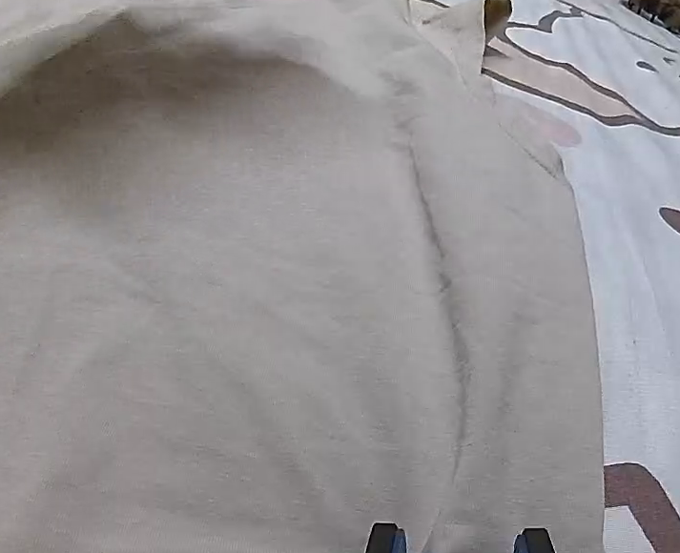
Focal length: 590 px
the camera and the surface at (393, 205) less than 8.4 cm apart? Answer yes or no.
No.
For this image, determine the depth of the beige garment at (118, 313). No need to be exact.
Somewhere near 15 cm.
